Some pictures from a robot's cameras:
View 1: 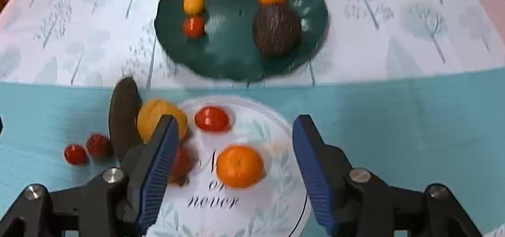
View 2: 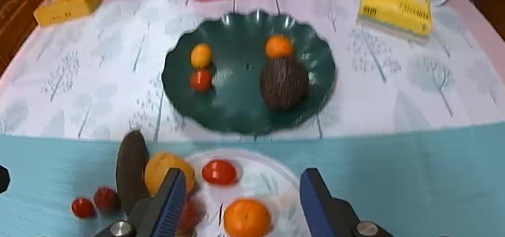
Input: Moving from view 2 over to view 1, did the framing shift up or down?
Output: down
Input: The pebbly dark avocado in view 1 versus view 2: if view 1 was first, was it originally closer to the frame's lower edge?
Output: no
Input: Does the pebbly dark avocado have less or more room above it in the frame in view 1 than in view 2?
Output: less
